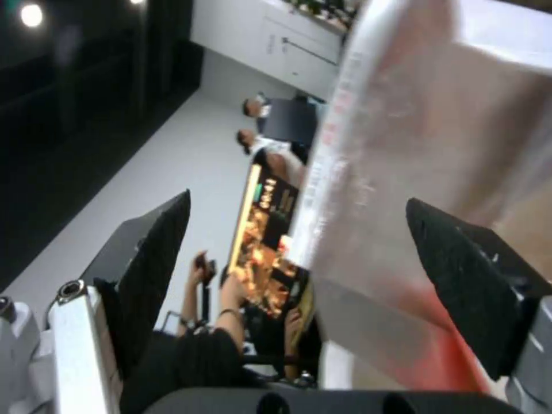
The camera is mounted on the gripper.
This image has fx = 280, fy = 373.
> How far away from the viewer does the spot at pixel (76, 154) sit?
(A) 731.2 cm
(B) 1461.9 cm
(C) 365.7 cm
(C)
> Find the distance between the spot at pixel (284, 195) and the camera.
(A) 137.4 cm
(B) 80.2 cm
(A)
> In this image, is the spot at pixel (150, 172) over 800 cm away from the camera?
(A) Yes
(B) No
(B)
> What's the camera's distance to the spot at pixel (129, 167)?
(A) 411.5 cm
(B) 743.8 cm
(A)
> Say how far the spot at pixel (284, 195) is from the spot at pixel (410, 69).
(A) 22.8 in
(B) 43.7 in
(B)
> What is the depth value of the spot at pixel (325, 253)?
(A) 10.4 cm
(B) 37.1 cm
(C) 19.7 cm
(B)
